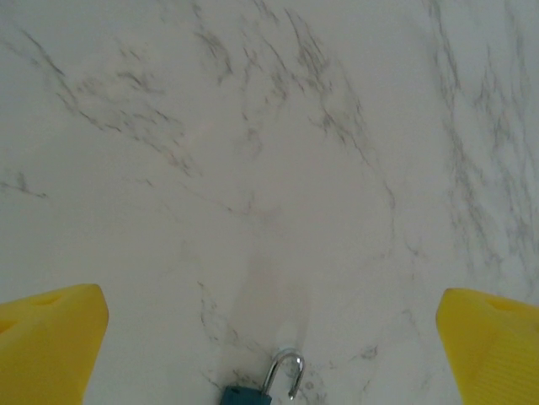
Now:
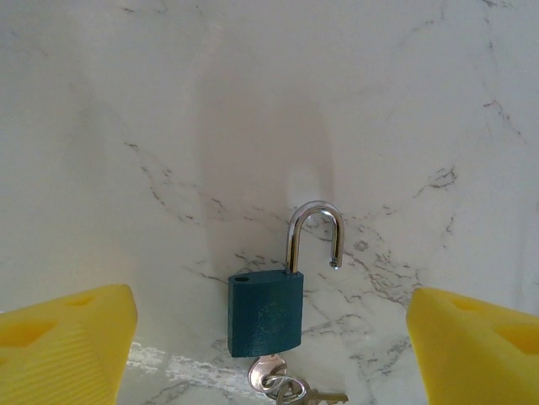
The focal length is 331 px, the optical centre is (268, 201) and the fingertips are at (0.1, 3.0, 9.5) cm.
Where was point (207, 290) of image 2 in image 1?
[208, 392]
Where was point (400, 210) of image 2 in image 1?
[338, 367]
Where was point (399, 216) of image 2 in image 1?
[337, 371]
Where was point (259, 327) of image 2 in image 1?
out of view
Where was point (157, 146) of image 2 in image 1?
[214, 288]
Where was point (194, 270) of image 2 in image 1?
[205, 375]
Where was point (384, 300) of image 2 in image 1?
out of view
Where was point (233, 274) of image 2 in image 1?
[228, 385]
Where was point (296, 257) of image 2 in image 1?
[270, 385]
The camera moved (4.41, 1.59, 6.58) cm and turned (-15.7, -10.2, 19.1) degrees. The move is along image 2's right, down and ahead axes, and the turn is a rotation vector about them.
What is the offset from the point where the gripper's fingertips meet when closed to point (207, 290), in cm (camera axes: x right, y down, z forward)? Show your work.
Same point in image 1: (208, 392)
Lens distortion: small
Corrected for the turn = (208, 392) rotated by (15.7, 10.2, -19.1) degrees = (314, 285)
Parallax in x = 314 − 207 = 107 px
Pixels from centre = 314 − 268 = 46 px
Depth = (focal length × move right − pixels from centre × move ahead) ÷ parallax = (331 × 4.41 − 46 × 6.58) ÷ 107 = (1459.71 − 302.68) ÷ 107 = 1157.03 ÷ 107 = 10.8 cm
Right of the camera = (x − centre x) × depth ÷ focal length = (207 − 268) × 10.8 ÷ 331 = -2.0 cm
Down from the camera = (y − centre y) × depth ÷ focal length = (290 − 201) × 10.8 ÷ 331 = 2.9 cm
Offset = (right, down, depth) − fingertips = (-2.0, 2.9, 10.8) − (0.1, 3.0, 9.5) = (-2.1, -0.1, 1.3) cm
Would the fingertips close on that exact spot? maybe
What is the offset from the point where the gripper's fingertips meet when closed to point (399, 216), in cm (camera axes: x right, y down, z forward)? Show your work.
Same point in image 1: (337, 371)
Lens distortion: small
Corrected for the turn = (337, 371) rotated by (15.7, 10.2, -19.1) degrees = (429, 237)
Parallax in x = 429 − 399 = 30 px
Pixels from centre = 429 − 268 = 161 px
Depth = (focal length × move right − pixels from centre × move ahead) ÷ parallax = (331 × 4.41 − 161 × 6.58) ÷ 30 = (1459.71 − 1059.38) ÷ 30 = 400.33 ÷ 30 = 13.3 cm
Right of the camera = (x − centre x) × depth ÷ focal length = (399 − 268) × 13.3 ÷ 331 = 5.3 cm
Down from the camera = (y − centre y) × depth ÷ focal length = (216 − 201) × 13.3 ÷ 331 = 0.6 cm
Offset = (right, down, depth) − fingertips = (5.3, 0.6, 13.3) − (0.1, 3.0, 9.5) = (5.2, -2.4, 3.8) cm
Would the fingertips close on that exact spot? no
